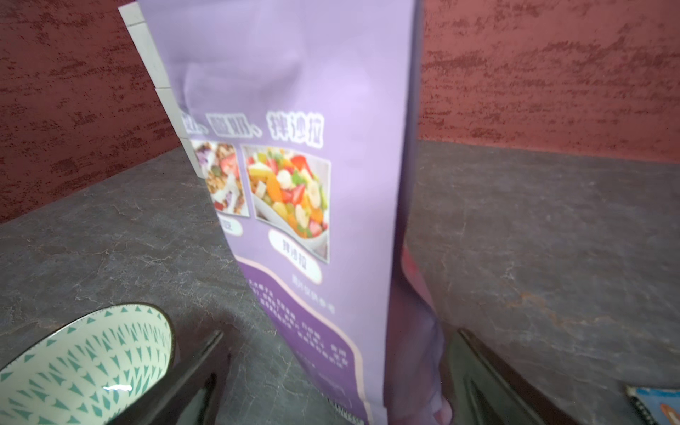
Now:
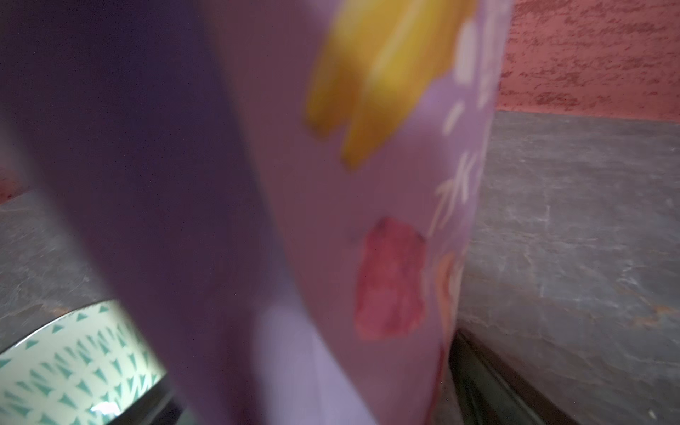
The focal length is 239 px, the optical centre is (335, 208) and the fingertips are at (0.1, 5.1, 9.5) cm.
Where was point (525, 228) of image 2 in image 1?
[445, 240]
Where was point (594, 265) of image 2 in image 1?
[488, 266]
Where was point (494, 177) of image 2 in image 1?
[429, 200]
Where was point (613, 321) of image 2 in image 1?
[492, 305]
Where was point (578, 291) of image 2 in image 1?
[474, 286]
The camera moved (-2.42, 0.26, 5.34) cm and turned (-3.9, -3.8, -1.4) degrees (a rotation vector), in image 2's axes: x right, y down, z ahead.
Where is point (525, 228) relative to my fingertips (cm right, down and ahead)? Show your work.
In image 1: (445, 240)
Lens distortion: small
With the camera's turn undone = (445, 240) rotated by (3.9, 3.8, 1.4) degrees = (463, 227)
Disparity in x = 463 - 525 = -62 px
Pixels from centre = 463 - 335 = 128 px
Depth = (focal length × move right - pixels from centre × move ahead) / disparity = (239 × (-2.42) - 128 × 5.34) / (-62) = (-578.38 - 683.52) / (-62) = -1261.9 / (-62) = 20.4 cm
Right of the camera = (x - centre x) × depth / focal length = (525 - 335) × 20.4 / 239 = 16.2 cm
Down from the camera = (y - centre y) × depth / focal length = (228 - 208) × 20.4 / 239 = 1.7 cm
From the fingertips = (right, down, depth) - fingertips = (16.2, 1.7, 20.4) - (0.1, 5.1, 9.5) = (16.1, -3.4, 10.9) cm
Would closing now pinch that exact spot? no
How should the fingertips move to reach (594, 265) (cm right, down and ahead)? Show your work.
In image 1: (488, 266)
Lens distortion: small
With the camera's turn undone = (488, 266) rotated by (3.9, 3.8, 1.4) degrees = (507, 255)
Disparity in x = 507 - 594 = -87 px
Pixels from centre = 507 - 335 = 172 px
Depth = (focal length × move right - pixels from centre × move ahead) / disparity = (239 × (-2.42) - 172 × 5.34) / (-87) = (-578.38 - 918.48) / (-87) = -1496.86 / (-87) = 17.2 cm
Right of the camera ≈ 18.7 cm
Down from the camera ≈ 3.9 cm
From the fingertips = (right, down, depth) - fingertips = (18.7, 3.9, 17.2) - (0.1, 5.1, 9.5) = (18.6, -1.2, 7.7) cm
Would closing now pinch that exact spot? no
